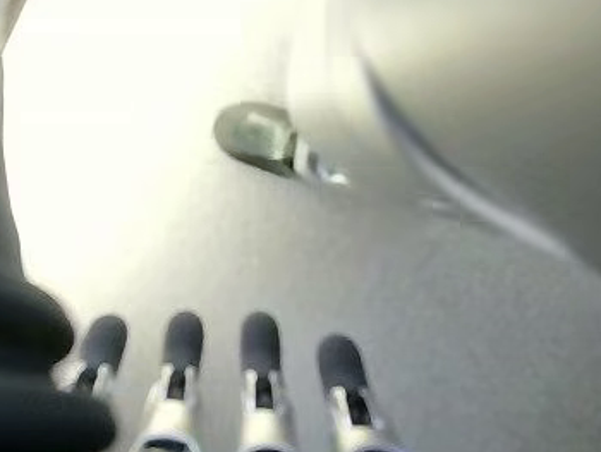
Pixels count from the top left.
Operator: How far is pixel x=218, y=88 away from pixel x=98, y=226? (Unit: metres) Tell me briefly.
Robot: Around 0.203 metres, point to point.
Operator: What distance is pixel x=218, y=88 from the camera at? (Unit: metres) Tell me briefly.
Robot: It's about 0.578 metres away.
Operator: What distance separates pixel x=193, y=184 from the camera? (Unit: metres) Tell me briefly.
Robot: 0.581 metres, roughly.
Operator: So how far away from us is pixel x=419, y=260 in this picture? (Unit: metres) Tell me briefly.
Robot: The depth is 0.604 metres.
Operator: Give the depth of pixel x=491, y=243 relative to the camera. (Unit: metres) Tell me briefly.
Robot: It's about 0.601 metres away.
